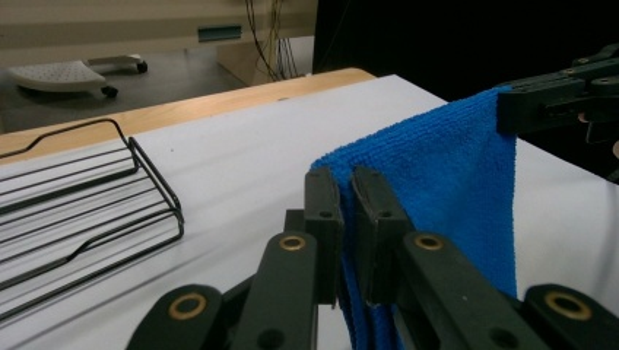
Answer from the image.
measured depth of the blue cloth at [446, 183] (inches): 6
camera-to-spot at pixel [216, 50] distance (inches): 87
the spot at pixel [362, 96]–the blue cloth at [446, 183] distance (inches): 17
depth at the spot at pixel [362, 96] (inches): 22
the spot at pixel [269, 76] / the spot at pixel [216, 50] distance (inches): 29
